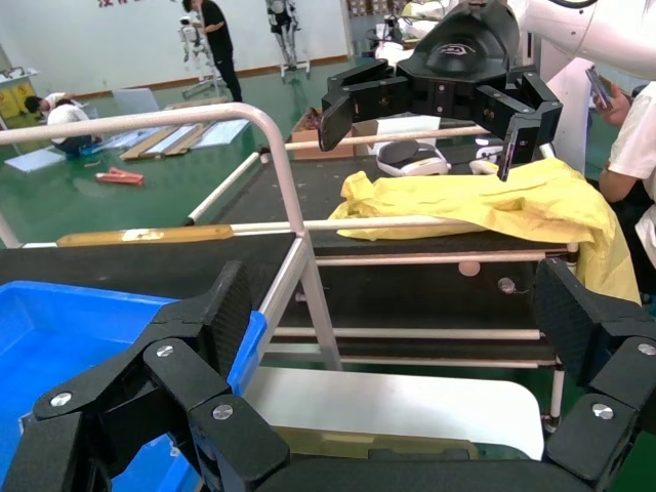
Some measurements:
**between the spot at pixel column 435, row 412 and the spot at pixel column 341, row 278 which is further from camera
(1) the spot at pixel column 435, row 412
(2) the spot at pixel column 341, row 278**
2

**Distance from camera: which is greater, the spot at pixel column 376, row 131 or the spot at pixel column 89, row 52?
(1) the spot at pixel column 89, row 52
(2) the spot at pixel column 376, row 131**
1

**Checking: how far is the spot at pixel column 497, row 283 from my camera right now?
(1) 145 cm
(2) 76 cm**
1

